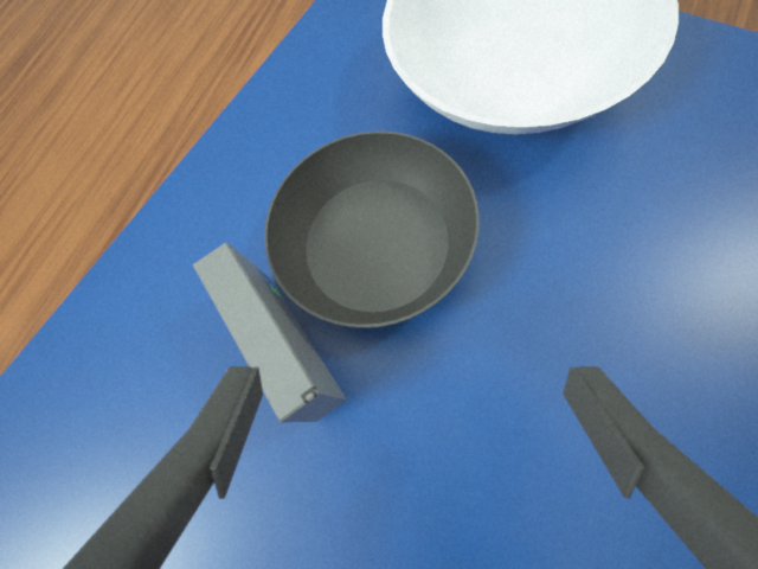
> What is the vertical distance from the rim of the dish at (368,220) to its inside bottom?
24 mm
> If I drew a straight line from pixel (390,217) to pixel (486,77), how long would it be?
101 mm
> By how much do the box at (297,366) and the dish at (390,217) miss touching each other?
6 mm
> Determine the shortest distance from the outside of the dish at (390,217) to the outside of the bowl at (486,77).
14 mm
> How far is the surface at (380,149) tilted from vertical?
23°
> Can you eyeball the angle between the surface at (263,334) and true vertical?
90°
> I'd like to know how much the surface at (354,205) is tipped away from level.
0°
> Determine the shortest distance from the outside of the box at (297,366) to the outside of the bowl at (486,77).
110 mm
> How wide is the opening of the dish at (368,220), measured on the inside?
97 mm
